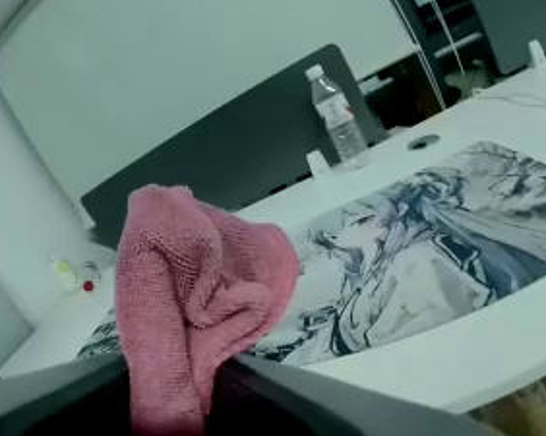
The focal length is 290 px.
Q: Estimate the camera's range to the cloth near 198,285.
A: about 92 millimeters
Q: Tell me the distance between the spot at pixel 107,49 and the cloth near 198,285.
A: about 973 millimeters
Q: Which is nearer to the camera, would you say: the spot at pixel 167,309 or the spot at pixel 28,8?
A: the spot at pixel 167,309
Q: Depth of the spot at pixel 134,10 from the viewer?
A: about 697 millimeters
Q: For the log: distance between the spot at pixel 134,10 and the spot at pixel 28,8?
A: about 436 millimeters
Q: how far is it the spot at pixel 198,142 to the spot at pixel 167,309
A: about 647 millimeters
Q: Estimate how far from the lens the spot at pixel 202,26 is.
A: about 738 millimeters
